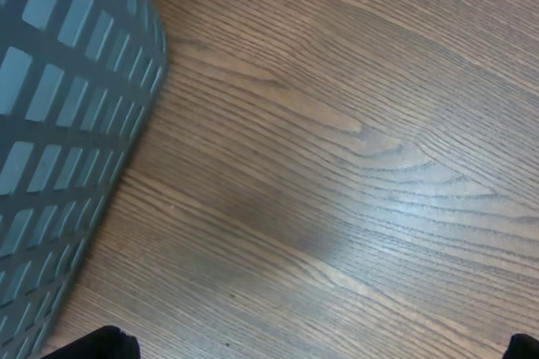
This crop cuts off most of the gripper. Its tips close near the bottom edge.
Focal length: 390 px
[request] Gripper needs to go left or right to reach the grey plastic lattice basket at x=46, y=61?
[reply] Left
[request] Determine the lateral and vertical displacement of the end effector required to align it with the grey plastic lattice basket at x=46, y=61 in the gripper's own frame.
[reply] Left by 115mm and up by 57mm
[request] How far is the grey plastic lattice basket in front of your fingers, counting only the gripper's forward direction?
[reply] 106mm
